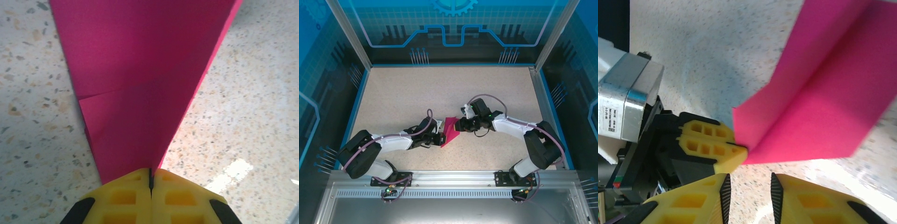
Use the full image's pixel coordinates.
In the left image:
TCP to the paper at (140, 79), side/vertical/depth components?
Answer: 0.3 in left, 1.5 in up and 1.7 in forward.
